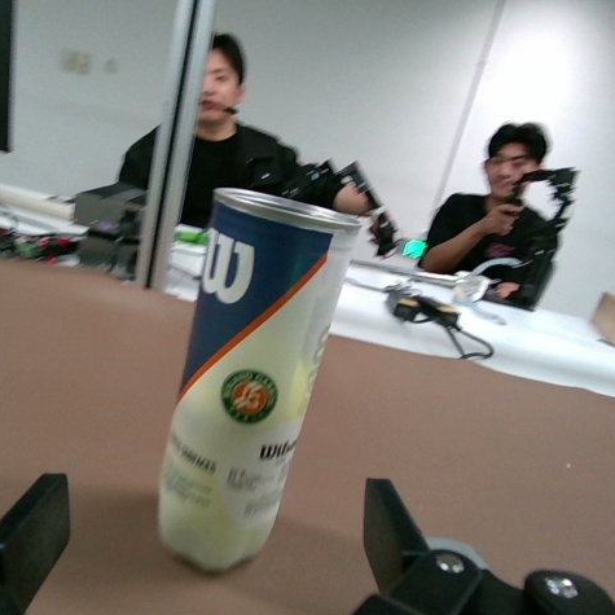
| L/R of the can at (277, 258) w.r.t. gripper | right |
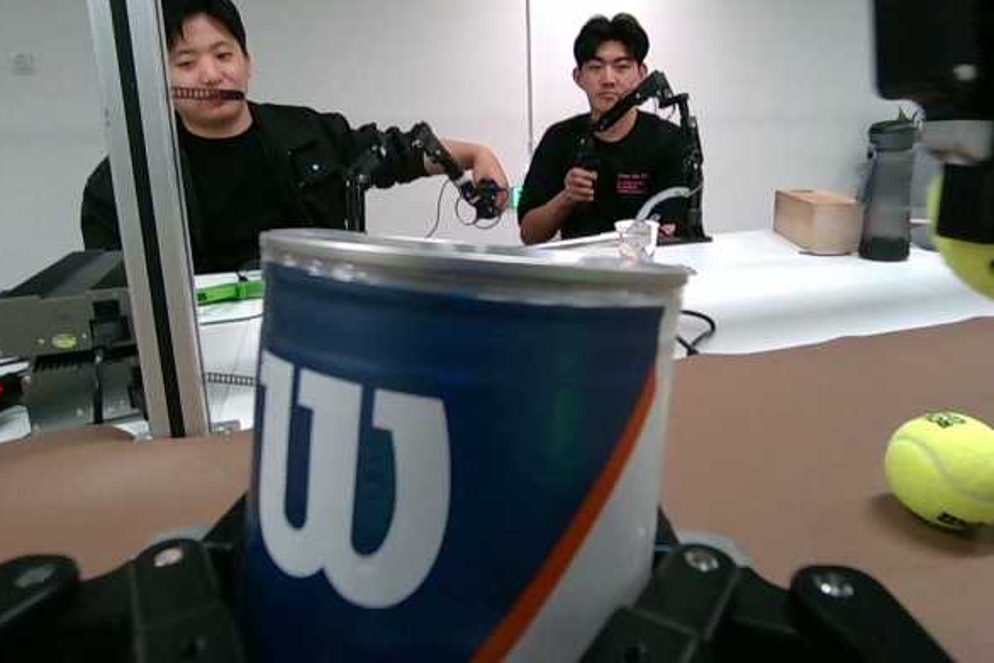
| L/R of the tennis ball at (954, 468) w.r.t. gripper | right |
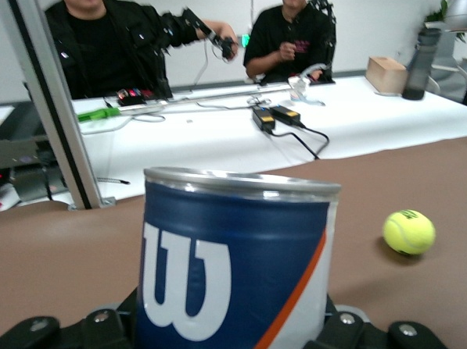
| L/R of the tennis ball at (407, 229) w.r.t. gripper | right |
